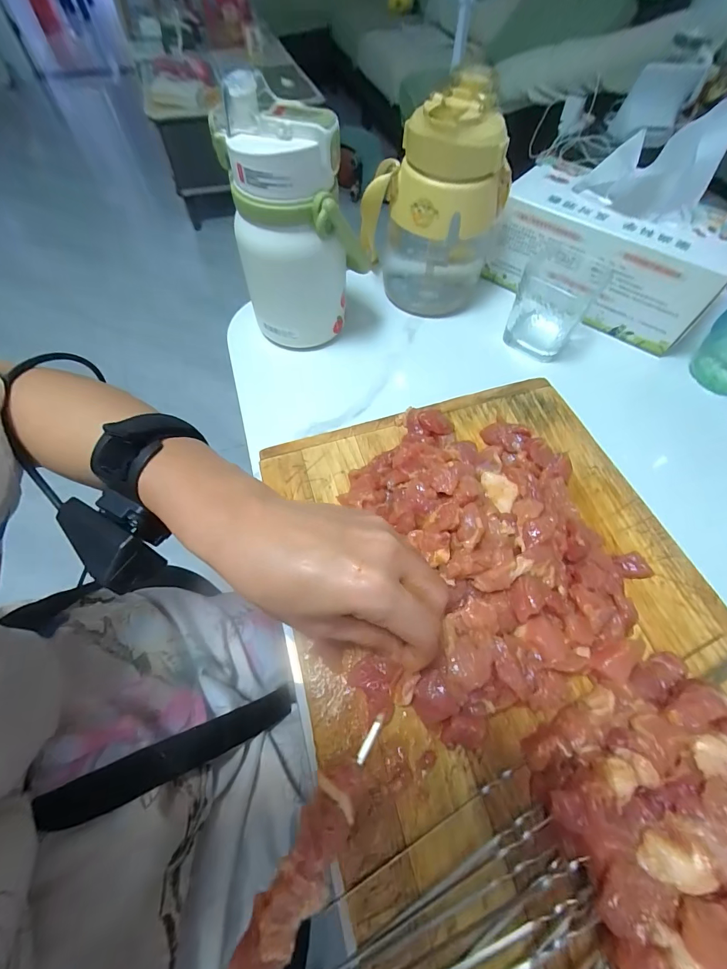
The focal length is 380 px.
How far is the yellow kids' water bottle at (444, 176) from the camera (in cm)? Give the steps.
Edge pixels: (487, 68), (395, 306)
True span ≈ 26.1 cm
Span in pixels = √((487 - 395)² + (306 - 68)²) = 255 px
Depth = focal length × true span / span in pixels = 380 × 26.1 / 255 = 38.9 cm
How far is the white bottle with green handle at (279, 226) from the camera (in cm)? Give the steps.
Edge pixels: (249, 70), (315, 349)
True span ≈ 25.7 cm
Span in pixels = √((315 - 249)² + (349 - 70)²) = 287 px
Depth = focal length × true span / span in pixels = 380 × 25.7 / 287 = 34.0 cm
